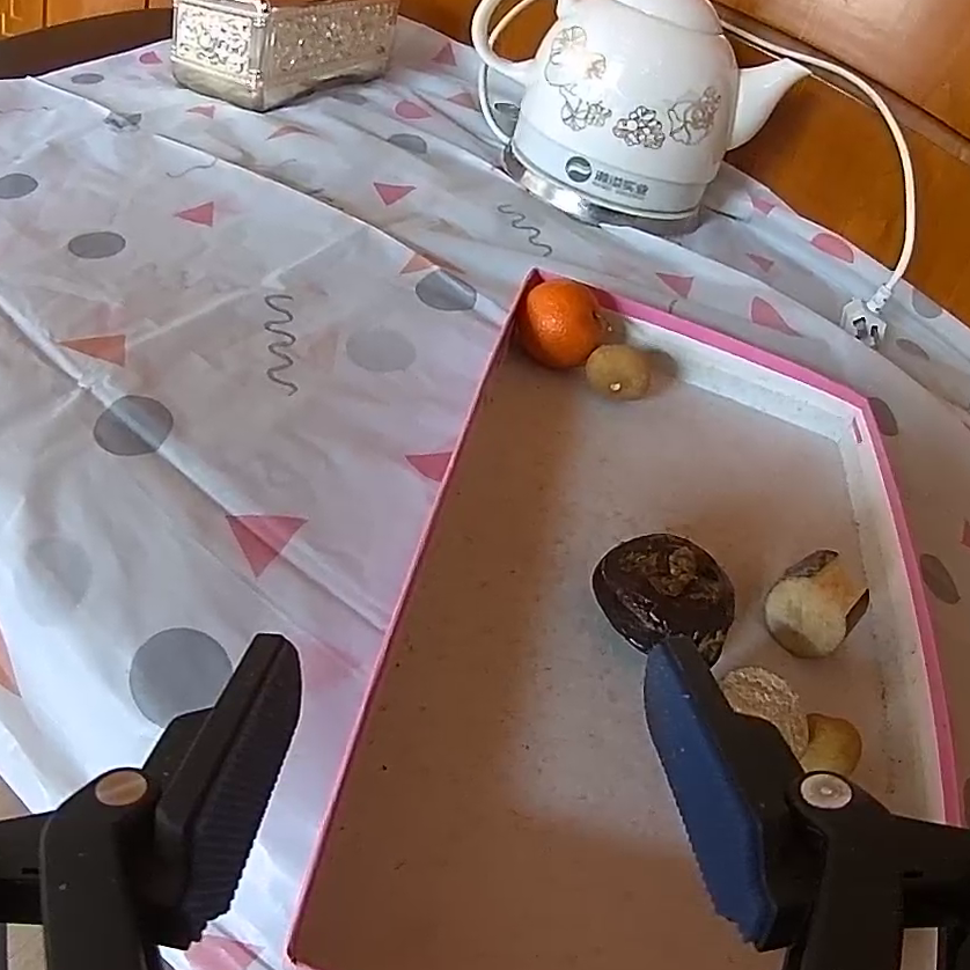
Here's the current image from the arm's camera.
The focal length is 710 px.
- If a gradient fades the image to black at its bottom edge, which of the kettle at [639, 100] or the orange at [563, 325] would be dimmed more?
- The orange
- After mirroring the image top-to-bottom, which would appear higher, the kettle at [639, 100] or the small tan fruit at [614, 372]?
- The small tan fruit
